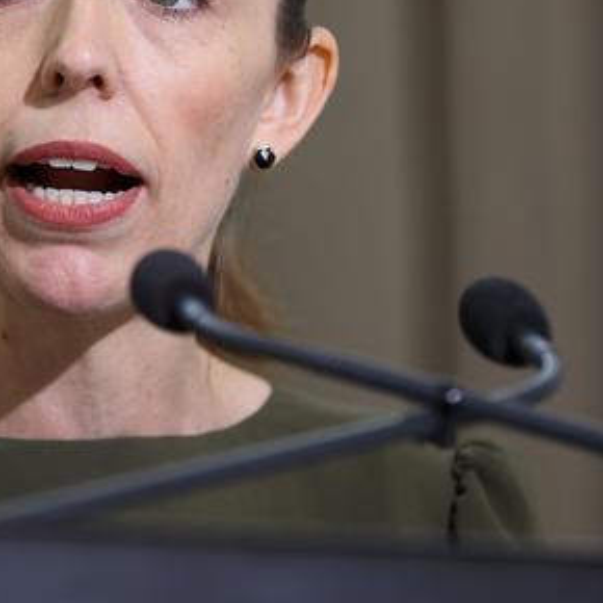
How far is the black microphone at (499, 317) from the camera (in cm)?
340.6
